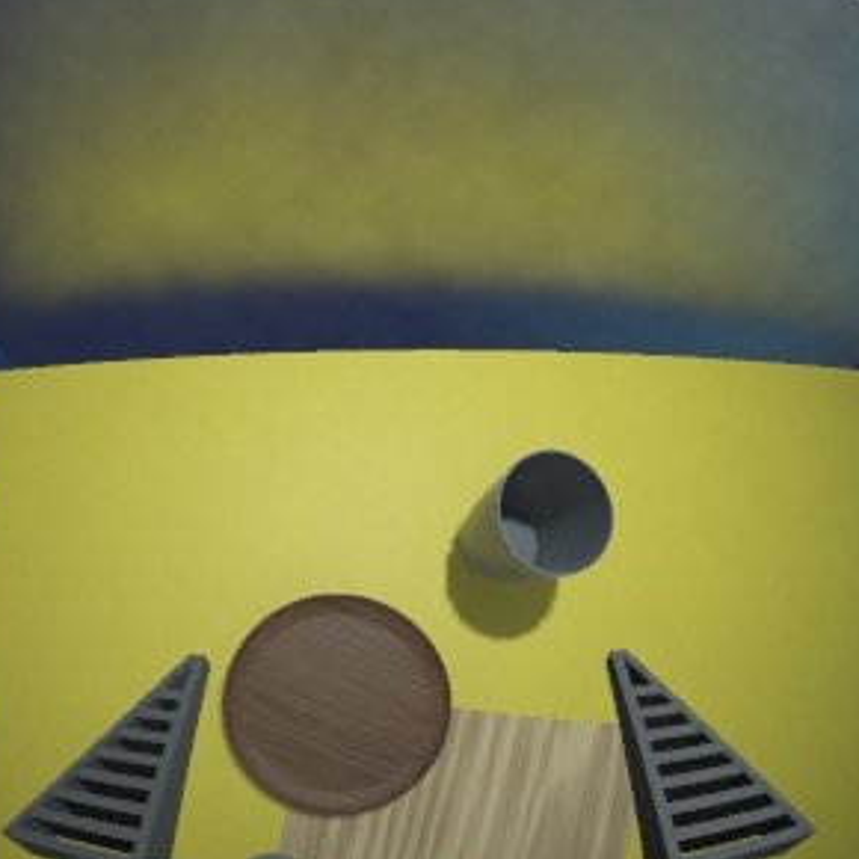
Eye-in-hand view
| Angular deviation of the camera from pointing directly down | 25 degrees |
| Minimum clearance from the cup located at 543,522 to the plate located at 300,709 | 6 centimeters |
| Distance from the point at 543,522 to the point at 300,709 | 23 centimeters |
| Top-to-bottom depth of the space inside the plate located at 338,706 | 1 centimeter |
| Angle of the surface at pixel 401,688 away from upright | 90 degrees |
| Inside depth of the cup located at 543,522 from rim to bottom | 11 centimeters |
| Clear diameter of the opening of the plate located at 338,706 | 16 centimeters |
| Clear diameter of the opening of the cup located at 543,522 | 8 centimeters |
